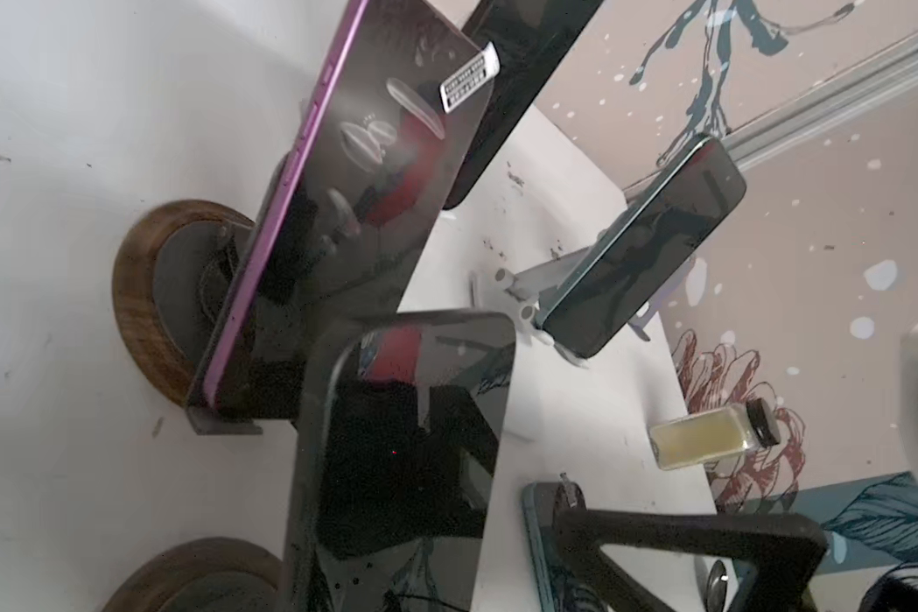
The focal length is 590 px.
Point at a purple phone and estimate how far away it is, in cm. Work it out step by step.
Location: (360, 188)
Opposite edges: (264, 418), (435, 11)
Span in the image = √((435 − 264)² + (418 − 11)²) = 441 px
Actual span ≈ 14.4 cm
Distance = focal length × actual span / span in the image = 590 × 14.4 / 441 = 19.3 cm
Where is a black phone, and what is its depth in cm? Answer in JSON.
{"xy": [697, 188], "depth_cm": 35.4}
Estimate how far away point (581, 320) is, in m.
0.386
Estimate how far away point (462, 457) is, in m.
0.152
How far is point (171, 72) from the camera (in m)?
0.286
